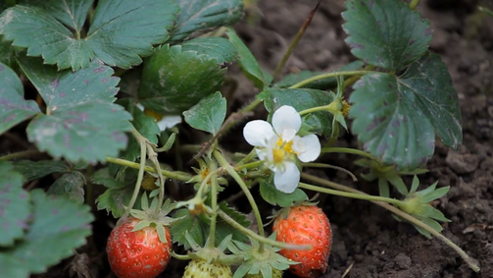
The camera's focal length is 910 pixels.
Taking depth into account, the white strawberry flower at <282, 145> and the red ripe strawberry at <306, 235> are 1.4 in apart.
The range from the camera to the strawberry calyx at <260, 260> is 11.9 in.
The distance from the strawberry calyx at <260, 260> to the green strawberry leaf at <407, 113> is 2.8 in.
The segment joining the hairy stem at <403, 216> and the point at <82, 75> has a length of 5.0 in.
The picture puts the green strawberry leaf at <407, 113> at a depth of 12.2 in.
